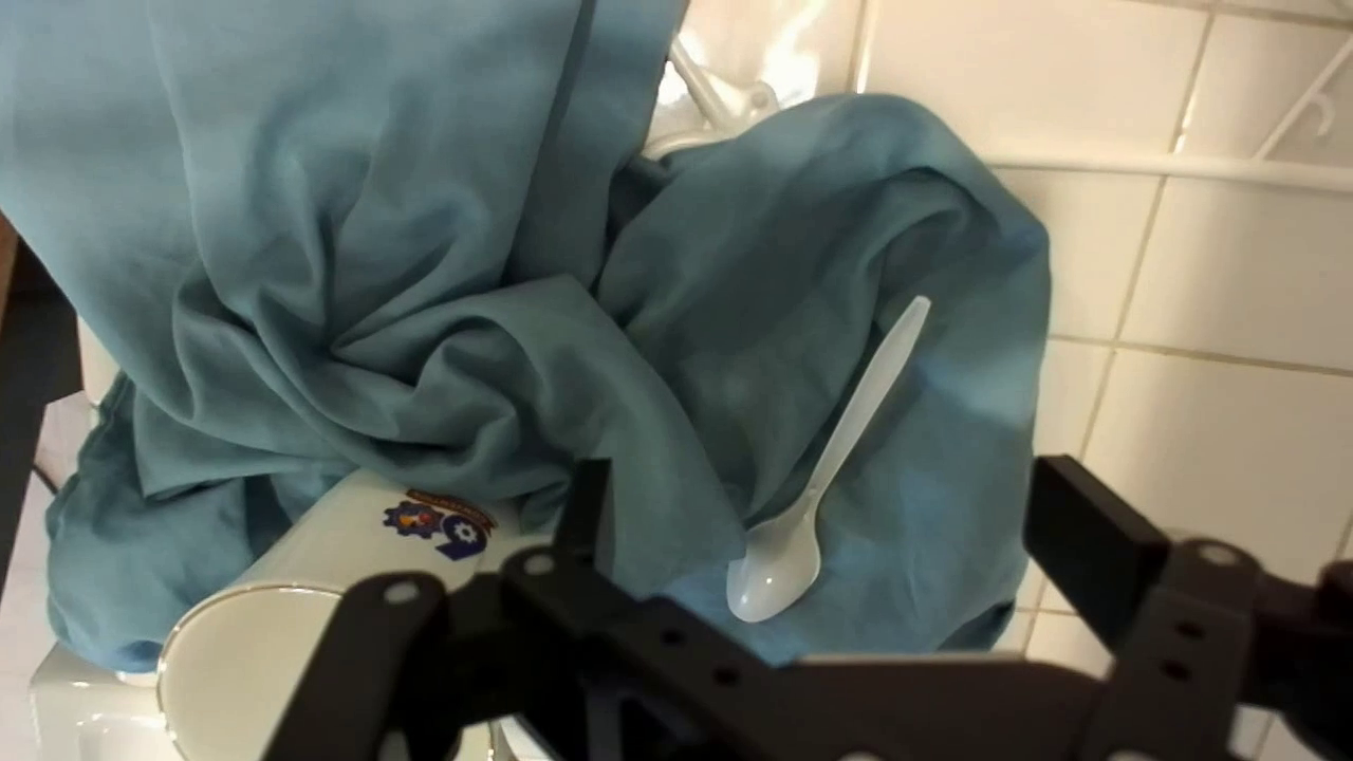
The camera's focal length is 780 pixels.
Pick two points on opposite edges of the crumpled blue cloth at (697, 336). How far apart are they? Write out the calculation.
Physical size ≈ 29.5 cm
Endpoints: (98, 336), (1045, 336)
Apparent size = 1045 − 98 = 947 px
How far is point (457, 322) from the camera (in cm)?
22.7
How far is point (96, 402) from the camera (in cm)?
28.9
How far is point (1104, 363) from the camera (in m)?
0.287
